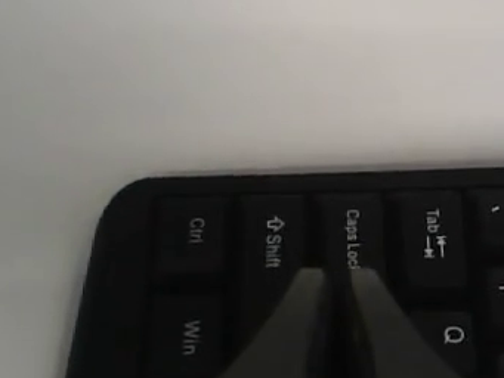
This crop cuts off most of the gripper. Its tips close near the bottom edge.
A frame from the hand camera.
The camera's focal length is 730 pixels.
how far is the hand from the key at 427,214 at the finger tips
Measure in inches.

Around 2.4 in

